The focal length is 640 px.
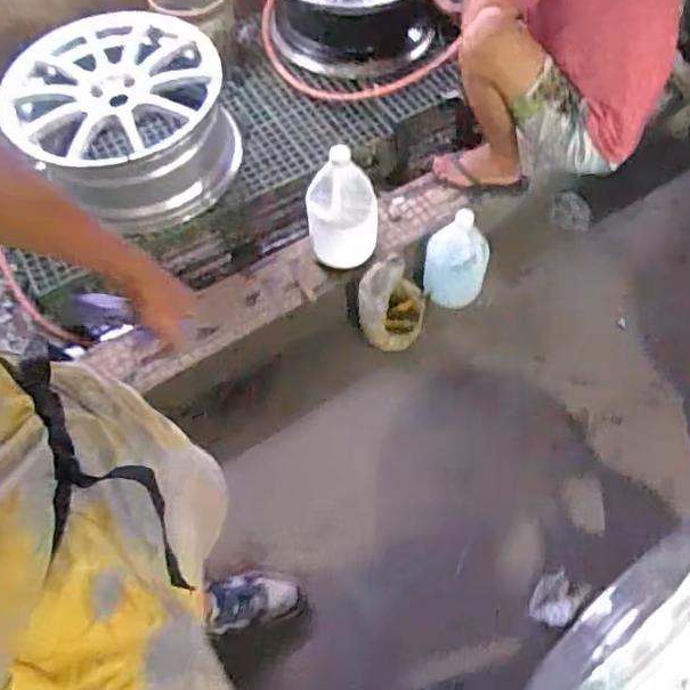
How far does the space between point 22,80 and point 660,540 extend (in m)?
1.63

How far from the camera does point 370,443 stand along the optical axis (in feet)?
4.84

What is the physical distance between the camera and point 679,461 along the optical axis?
141.7 cm

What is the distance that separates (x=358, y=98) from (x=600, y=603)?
1285 mm

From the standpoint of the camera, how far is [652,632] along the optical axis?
2.829 feet

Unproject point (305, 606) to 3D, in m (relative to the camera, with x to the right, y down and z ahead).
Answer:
(-0.075, 0.502, 1.220)

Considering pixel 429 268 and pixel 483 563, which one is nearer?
pixel 483 563

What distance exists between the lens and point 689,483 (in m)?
1.39

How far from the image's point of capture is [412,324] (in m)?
1.45

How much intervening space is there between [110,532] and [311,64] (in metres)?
1.51

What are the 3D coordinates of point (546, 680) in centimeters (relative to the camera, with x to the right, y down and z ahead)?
(36.5, 60.5, 111.5)

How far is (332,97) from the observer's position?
1660 mm

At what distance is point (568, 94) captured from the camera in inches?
50.86

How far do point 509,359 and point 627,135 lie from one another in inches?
22.00

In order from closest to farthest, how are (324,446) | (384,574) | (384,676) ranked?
(384,676), (384,574), (324,446)

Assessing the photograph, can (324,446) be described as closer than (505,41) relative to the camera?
No

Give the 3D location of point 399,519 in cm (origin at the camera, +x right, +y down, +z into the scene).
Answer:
(12.3, 38.7, 139.9)

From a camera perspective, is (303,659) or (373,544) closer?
(303,659)

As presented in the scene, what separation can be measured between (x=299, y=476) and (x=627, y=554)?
0.71m

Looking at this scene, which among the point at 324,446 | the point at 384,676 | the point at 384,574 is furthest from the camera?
the point at 324,446

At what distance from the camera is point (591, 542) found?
4.172 feet

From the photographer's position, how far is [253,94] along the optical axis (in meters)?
1.70

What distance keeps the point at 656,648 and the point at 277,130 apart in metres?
1.39
